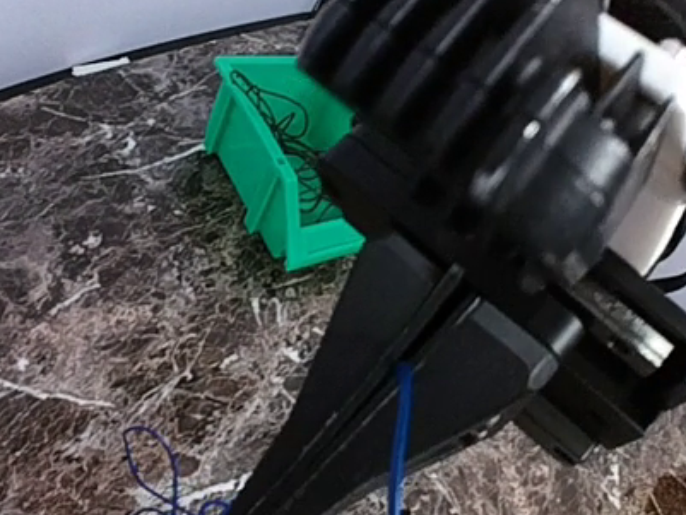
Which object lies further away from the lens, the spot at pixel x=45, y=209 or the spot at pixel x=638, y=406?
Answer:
spot at pixel x=45, y=209
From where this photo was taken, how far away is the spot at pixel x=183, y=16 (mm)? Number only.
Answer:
597
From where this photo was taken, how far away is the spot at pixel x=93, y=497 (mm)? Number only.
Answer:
293
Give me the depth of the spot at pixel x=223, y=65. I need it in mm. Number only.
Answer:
449
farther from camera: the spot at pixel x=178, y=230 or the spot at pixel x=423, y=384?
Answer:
spot at pixel x=178, y=230
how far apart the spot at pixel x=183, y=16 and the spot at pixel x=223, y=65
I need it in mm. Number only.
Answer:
202
